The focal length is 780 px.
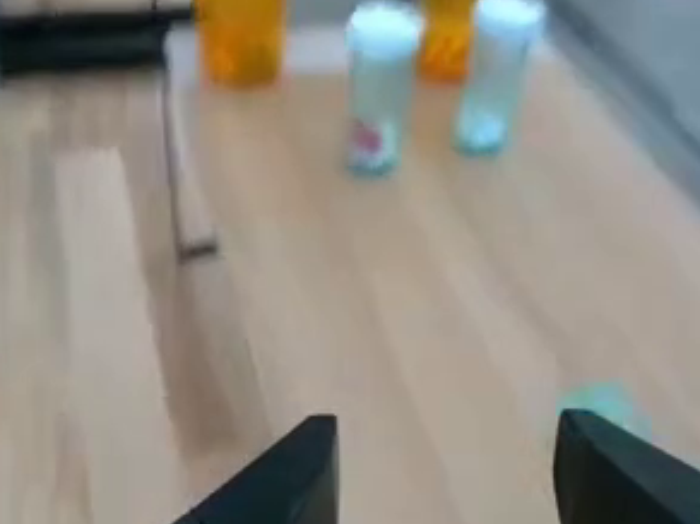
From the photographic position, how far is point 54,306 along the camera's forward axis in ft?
1.471

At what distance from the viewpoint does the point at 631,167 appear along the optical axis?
0.349m

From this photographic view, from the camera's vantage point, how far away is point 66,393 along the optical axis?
406mm

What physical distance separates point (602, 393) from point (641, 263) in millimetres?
72

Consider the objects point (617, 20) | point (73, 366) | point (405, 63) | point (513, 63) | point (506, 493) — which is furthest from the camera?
point (617, 20)

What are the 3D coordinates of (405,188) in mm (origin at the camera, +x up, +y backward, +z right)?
(30, -321, 23)

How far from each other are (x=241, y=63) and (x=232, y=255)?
114mm

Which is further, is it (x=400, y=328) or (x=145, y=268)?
(x=145, y=268)

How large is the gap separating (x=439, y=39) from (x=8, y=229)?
0.293 meters

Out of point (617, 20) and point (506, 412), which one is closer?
point (506, 412)

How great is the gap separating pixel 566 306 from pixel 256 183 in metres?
0.129

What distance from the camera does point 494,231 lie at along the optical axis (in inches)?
12.10

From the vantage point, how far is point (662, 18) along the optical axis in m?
2.779

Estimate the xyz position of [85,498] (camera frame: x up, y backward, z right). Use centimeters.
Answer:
(-11.2, -36.3, -12.5)

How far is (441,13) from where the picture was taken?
36.5 cm

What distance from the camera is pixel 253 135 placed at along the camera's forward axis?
0.335m

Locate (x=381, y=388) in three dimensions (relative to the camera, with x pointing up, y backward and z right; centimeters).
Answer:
(-4.0, -24.6, 1.0)

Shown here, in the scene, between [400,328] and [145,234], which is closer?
[400,328]

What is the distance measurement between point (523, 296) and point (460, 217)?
0.152ft

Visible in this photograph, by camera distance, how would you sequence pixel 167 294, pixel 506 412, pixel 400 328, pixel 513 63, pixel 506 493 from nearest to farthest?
pixel 506 493
pixel 506 412
pixel 400 328
pixel 513 63
pixel 167 294

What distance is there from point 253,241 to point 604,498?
0.219 meters

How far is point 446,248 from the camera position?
0.298 metres

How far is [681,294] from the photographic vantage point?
0.949ft
